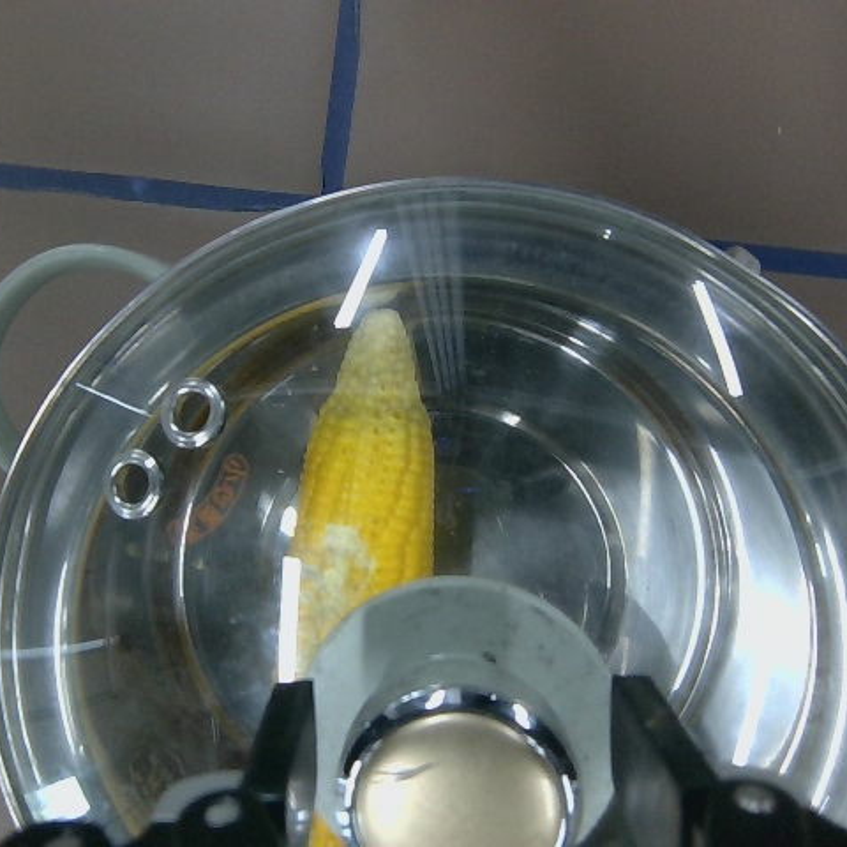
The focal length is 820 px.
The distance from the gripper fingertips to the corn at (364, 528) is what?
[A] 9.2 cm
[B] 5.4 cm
A

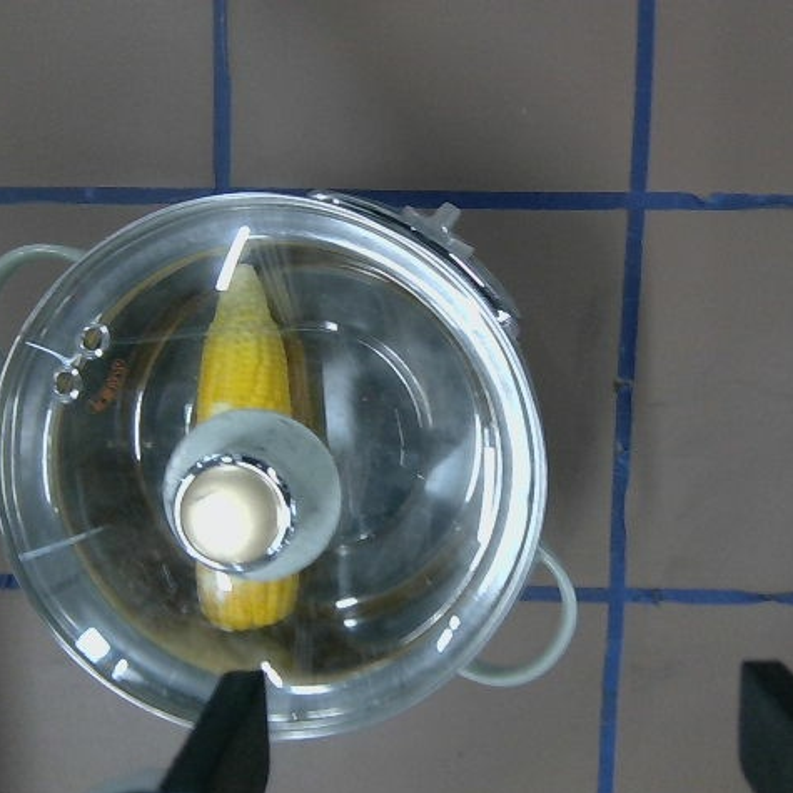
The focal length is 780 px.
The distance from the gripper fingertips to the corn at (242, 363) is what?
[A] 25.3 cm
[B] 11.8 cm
A

